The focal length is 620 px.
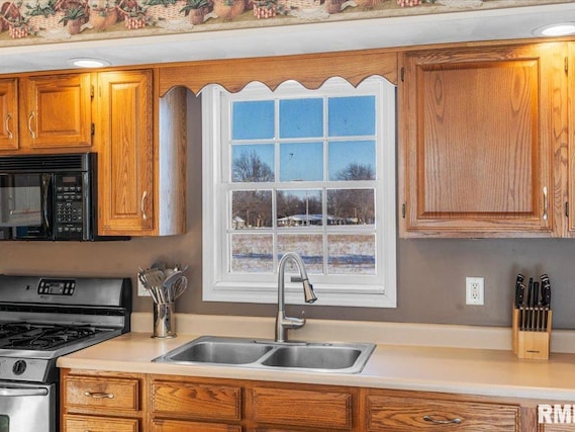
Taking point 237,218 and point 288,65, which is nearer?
point 288,65

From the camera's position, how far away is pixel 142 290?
2.97 meters

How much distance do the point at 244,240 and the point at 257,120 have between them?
572 mm

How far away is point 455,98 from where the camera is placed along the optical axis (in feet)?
7.53

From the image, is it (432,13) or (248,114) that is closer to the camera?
(432,13)

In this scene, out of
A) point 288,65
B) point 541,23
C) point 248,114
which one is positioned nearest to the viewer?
point 541,23

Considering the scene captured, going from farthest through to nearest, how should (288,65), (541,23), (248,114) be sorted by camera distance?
(248,114)
(288,65)
(541,23)

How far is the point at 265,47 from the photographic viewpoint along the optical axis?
92.4 inches

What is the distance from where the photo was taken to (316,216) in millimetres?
2895

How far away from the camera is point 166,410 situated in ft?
7.53

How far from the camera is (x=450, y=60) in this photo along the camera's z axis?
7.52ft

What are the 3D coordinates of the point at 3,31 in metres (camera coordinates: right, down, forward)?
(-1.13, -0.73, 2.49)

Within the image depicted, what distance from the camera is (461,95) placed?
2.29 meters

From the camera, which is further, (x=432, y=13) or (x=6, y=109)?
(x=6, y=109)

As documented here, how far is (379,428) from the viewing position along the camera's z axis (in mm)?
2103

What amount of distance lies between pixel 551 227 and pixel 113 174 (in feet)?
5.81

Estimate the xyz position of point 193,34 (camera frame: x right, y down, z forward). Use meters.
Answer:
(-0.34, -0.66, 2.27)

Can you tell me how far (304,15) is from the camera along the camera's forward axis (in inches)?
85.1

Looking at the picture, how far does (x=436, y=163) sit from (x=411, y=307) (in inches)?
27.3

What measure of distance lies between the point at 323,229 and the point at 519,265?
87 cm

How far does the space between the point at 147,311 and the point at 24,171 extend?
0.84m

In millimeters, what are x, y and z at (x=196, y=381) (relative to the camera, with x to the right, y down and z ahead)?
(-330, 602, 2261)

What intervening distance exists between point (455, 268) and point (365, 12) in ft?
3.76
